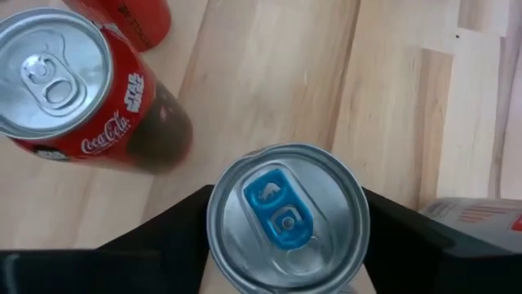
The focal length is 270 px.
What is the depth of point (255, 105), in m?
0.229
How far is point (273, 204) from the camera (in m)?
0.083
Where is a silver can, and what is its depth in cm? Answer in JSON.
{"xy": [289, 215], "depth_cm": 8.4}
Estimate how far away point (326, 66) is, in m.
0.236
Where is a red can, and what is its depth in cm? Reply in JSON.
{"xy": [91, 113], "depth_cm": 10.3}
